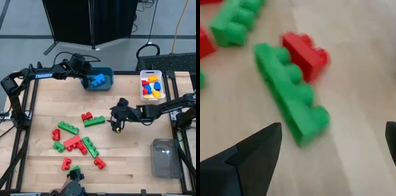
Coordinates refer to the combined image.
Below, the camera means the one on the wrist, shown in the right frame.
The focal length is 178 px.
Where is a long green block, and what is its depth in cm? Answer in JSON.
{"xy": [291, 92], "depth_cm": 18.6}
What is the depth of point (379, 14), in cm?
32.3
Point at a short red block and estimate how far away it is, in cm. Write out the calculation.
Pixel: (304, 52)
Endpoints: (292, 32), (321, 73)
Apparent span = sqrt((321 - 292)^2 + (73 - 32)^2) = 50 px
Physical span ≈ 6.4 cm
Depth = focal length * physical span / apparent span = 178 * 6.4 / 50 = 22.8 cm
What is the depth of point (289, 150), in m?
0.19
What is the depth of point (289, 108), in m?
0.18
